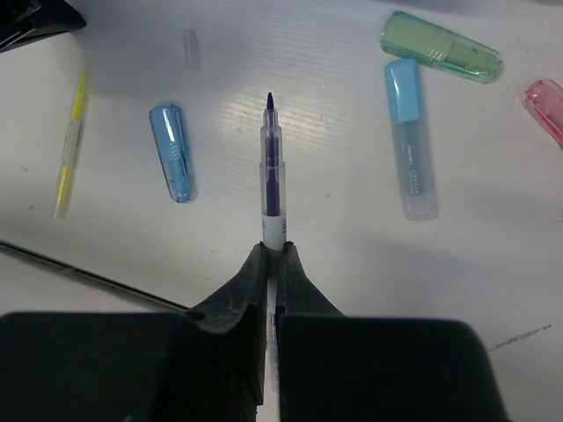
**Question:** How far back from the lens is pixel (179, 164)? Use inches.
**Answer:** 11.7

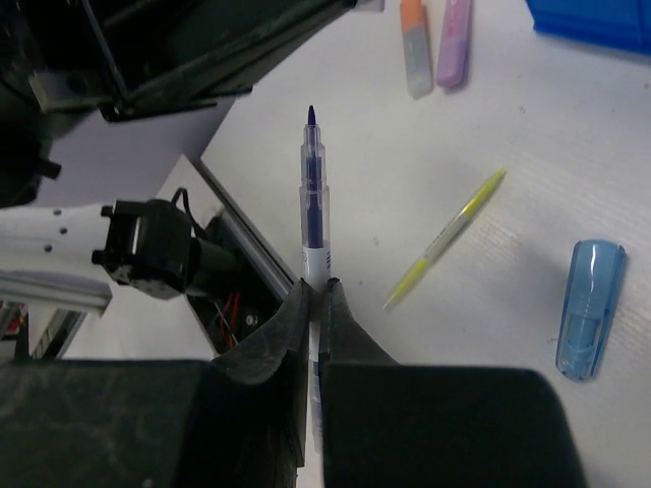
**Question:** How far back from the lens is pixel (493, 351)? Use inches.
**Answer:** 10.7

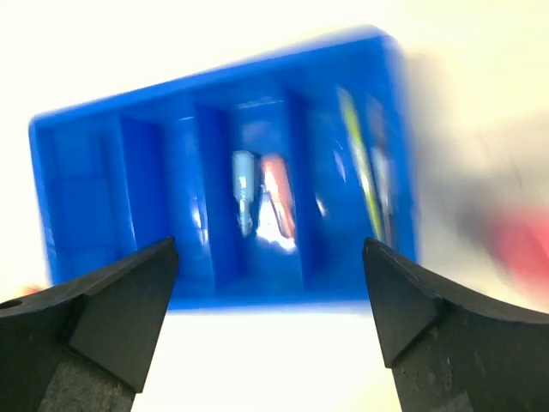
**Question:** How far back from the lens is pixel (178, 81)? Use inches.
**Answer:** 11.4

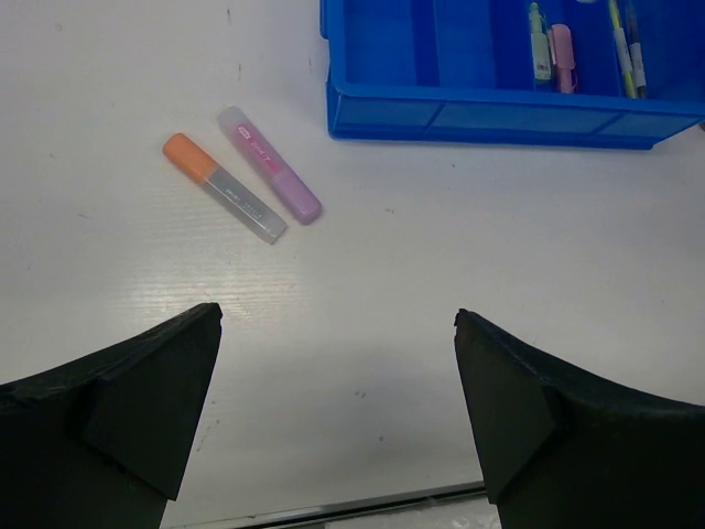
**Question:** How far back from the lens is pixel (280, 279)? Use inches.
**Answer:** 14.3

